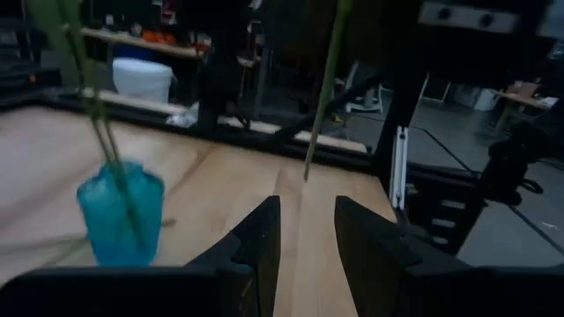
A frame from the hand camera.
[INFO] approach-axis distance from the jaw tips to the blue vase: 4.8 in
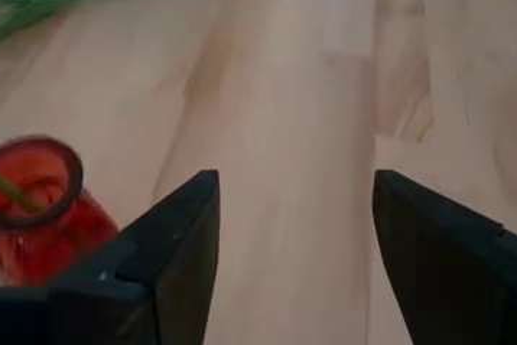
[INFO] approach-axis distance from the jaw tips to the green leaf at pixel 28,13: 10.2 in
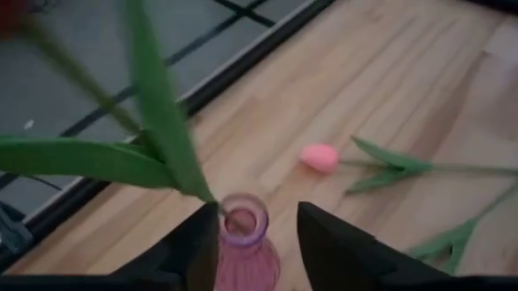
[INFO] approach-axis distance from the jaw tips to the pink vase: 5.2 in
